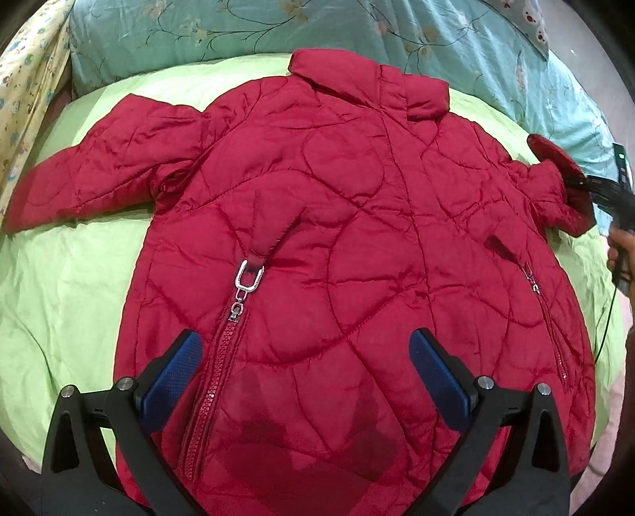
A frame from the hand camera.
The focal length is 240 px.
Depth of the point at (443,139) from the viewer, in m?
0.286
Estimate the real-world distance between the point at (277,322) and the point at (344,416). Report lengths in m.
0.076
The point at (395,210) and the point at (443,139): distance, in m?
0.195
Where along the depth axis is the point at (328,205), counting from the camera, in m?
0.196
Assess if the point at (344,416) is at a larger distance from the camera than the point at (395,275).
no
How far does the camera sit from the point at (395,210), in m?
0.210
Between the point at (395,275) and the point at (503,370), what's the distance, in m?
0.136
